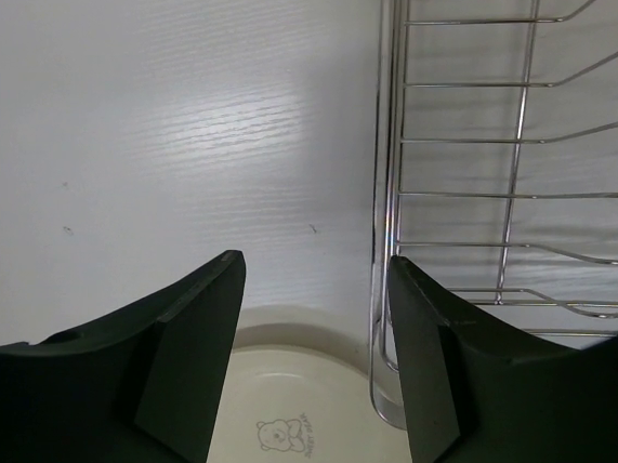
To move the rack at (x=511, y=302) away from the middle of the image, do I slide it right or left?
right

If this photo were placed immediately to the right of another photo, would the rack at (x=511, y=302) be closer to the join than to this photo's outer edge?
no

